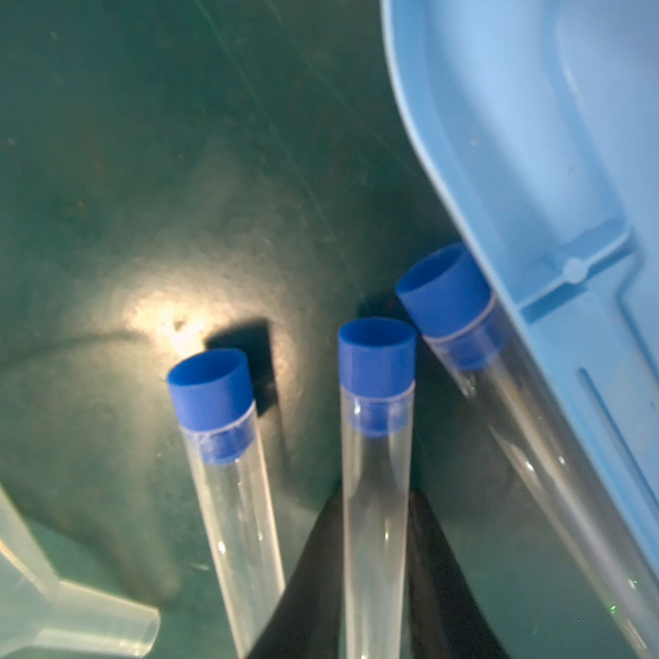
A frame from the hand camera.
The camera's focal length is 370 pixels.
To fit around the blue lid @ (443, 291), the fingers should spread 0.015 m.
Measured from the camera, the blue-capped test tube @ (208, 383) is 0.071 m away.
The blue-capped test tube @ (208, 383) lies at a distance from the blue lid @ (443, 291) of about 0.047 m.
